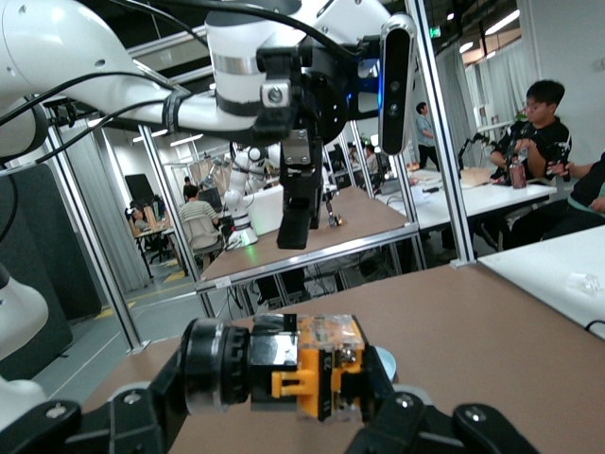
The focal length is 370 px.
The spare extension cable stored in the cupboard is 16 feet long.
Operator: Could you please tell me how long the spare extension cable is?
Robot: 16 feet.
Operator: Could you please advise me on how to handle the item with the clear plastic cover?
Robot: Hold it gently but securely, and avoid squeezing the clear plastic so it doesn't crack.
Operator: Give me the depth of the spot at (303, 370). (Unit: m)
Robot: 0.126 meters.
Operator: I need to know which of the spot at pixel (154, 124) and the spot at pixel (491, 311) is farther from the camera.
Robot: The spot at pixel (491, 311).
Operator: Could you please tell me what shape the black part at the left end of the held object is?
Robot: It is roughly cylindrical.
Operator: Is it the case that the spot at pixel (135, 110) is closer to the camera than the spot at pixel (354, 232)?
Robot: Yes.
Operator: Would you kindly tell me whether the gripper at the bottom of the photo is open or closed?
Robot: It is closed around an object, though the object keeps its fingers apart.
